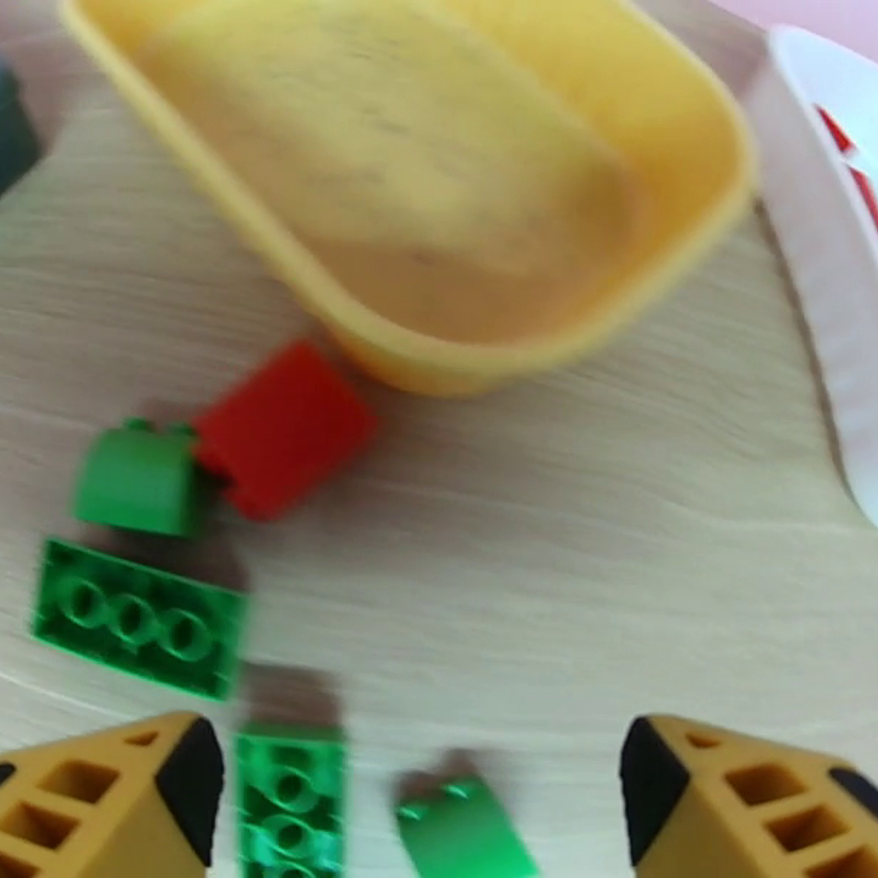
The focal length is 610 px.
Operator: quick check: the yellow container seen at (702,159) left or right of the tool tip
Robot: right
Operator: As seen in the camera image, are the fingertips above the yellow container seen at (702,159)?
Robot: no
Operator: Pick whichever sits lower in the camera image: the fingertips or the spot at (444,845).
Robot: the spot at (444,845)
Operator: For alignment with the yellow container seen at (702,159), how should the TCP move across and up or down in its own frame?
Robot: right: 9.8 centimetres, then up: 9.5 centimetres
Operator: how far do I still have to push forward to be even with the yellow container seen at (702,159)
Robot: 14.2 centimetres
